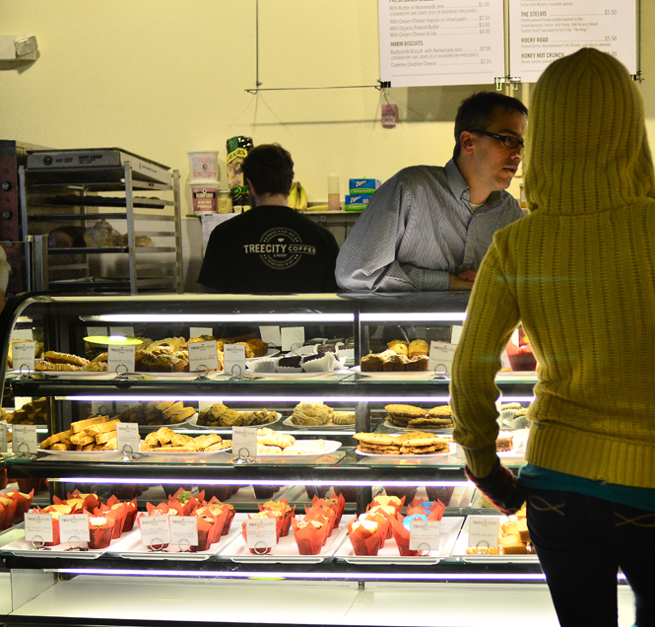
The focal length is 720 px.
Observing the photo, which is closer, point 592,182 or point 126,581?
point 592,182

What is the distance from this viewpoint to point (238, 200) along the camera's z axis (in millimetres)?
5395

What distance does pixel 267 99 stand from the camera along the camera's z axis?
18.8 feet

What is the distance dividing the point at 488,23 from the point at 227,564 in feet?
14.4

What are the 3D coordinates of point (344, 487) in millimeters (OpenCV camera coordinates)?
(65, 675, 2783)

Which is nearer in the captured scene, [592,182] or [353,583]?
[592,182]

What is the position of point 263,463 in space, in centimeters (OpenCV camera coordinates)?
(-22, 53, 252)

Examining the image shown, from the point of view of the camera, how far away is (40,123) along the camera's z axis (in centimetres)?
600

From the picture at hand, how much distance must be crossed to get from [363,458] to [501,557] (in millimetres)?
562

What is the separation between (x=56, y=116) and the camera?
598 cm

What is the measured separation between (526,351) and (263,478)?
1.01 meters

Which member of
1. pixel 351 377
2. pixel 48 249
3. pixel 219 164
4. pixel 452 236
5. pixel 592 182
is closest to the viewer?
pixel 592 182

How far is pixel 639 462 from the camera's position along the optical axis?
137cm

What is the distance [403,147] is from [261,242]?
6.83 feet

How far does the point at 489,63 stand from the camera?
5.31 metres

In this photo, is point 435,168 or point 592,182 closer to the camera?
point 592,182

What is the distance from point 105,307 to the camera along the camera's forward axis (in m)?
2.64

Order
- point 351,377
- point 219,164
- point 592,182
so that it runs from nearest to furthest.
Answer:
point 592,182 → point 351,377 → point 219,164

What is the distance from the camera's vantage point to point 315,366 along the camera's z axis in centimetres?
255

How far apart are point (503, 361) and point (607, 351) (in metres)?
1.06

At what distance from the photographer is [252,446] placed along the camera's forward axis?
2562mm

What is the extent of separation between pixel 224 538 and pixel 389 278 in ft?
3.76

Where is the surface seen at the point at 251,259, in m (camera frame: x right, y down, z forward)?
(-0.43, -0.30, 4.03)
